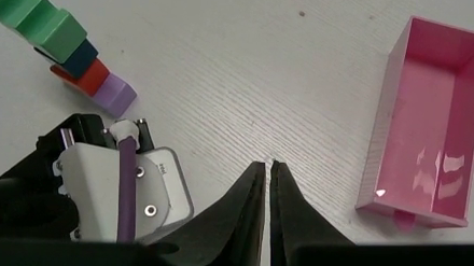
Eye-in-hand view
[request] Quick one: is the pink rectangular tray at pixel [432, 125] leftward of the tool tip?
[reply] no
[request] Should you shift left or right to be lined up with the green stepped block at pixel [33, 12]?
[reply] Left, no doubt.
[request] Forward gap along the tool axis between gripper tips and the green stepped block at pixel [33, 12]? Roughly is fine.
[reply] 16cm or so.
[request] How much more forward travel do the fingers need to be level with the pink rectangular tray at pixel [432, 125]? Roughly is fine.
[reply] 18cm ahead.
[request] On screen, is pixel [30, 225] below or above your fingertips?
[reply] Pixel [30, 225] appears below the fingertips in the picture.
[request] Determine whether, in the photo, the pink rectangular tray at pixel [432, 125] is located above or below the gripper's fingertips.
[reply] In the photo, the pink rectangular tray at pixel [432, 125] is above the gripper's fingertips.
